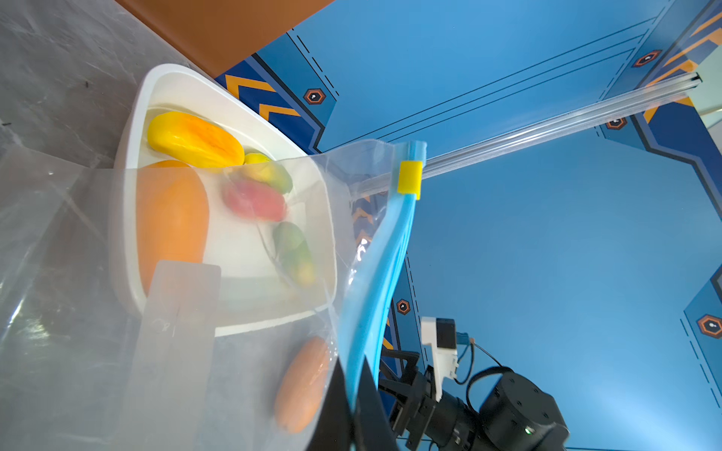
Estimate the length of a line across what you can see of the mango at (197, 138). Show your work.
Actual span: about 5.7 cm
Endpoints: (187, 164), (205, 121)
Span in pixels = sqrt((205 - 187)^2 + (164 - 121)^2) = 47 px
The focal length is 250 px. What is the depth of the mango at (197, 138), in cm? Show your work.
Distance = focal length * actual span / span in pixels = 250 * 5.7 / 47 = 30.3 cm
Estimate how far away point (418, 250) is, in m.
0.852
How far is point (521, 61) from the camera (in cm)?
52.1
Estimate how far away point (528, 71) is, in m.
0.549
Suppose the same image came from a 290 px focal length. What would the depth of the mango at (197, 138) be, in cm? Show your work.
Distance = focal length * actual span / span in pixels = 290 * 5.7 / 47 = 35.2 cm
